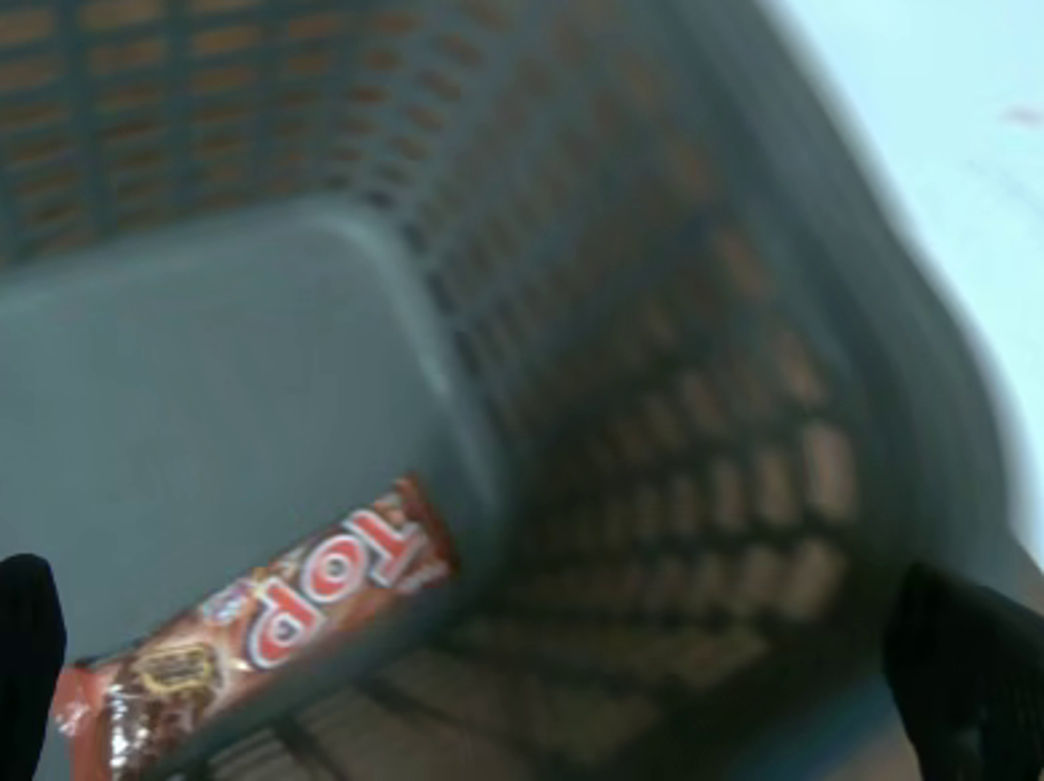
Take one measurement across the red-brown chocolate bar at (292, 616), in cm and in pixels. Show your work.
Real size: about 17.6 cm
Edge pixels: (74, 740), (444, 530)
Size in the image = sqrt((444 - 74)^2 + (740 - 530)^2) = 425 px
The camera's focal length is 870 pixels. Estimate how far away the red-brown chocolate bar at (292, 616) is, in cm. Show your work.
Depth = focal length * real size / size in the image = 870 * 17.6 / 425 = 36.0 cm
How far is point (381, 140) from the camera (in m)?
0.415
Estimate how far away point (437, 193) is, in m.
0.461
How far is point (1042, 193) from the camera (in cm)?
47.8
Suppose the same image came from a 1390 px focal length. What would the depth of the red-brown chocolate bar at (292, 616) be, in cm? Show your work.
Depth = focal length * real size / size in the image = 1390 * 17.6 / 425 = 57.6 cm
